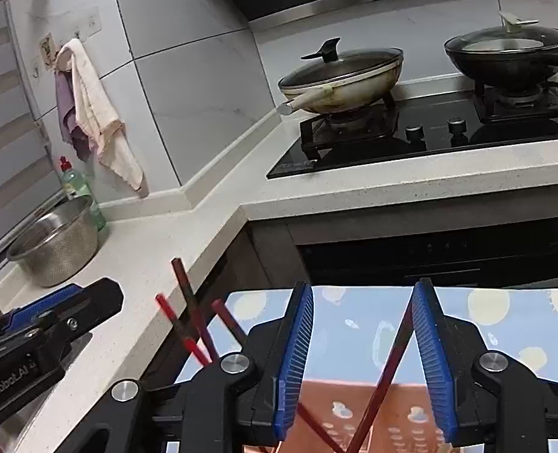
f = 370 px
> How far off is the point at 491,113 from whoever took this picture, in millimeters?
That's 710 millimeters.
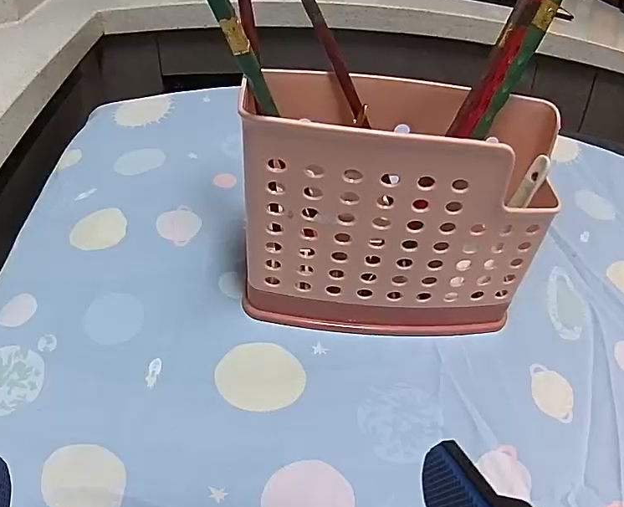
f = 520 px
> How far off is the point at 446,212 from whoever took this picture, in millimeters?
That's 266 millimeters.
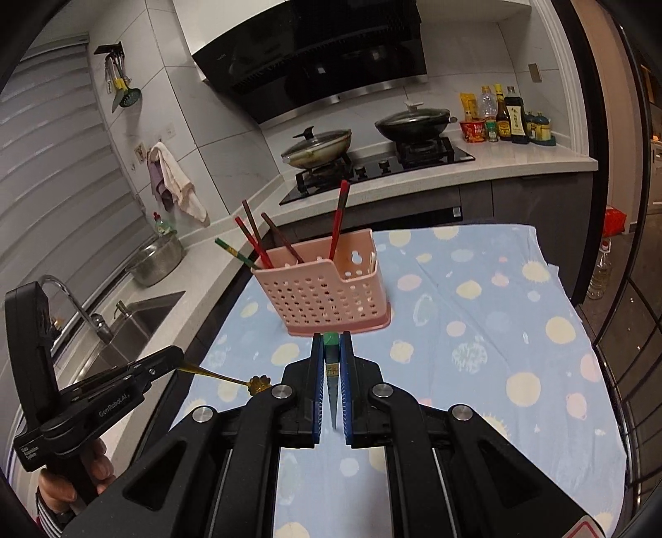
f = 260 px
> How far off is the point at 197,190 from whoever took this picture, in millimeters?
That's 858 millimeters.
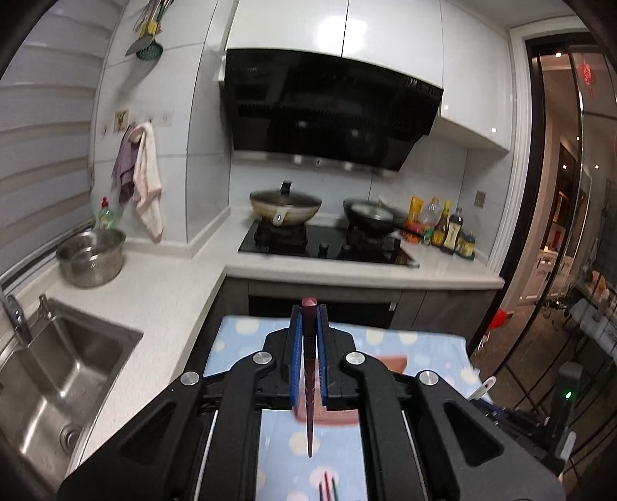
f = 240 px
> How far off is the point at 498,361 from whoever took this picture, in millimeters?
That's 1354 millimeters.
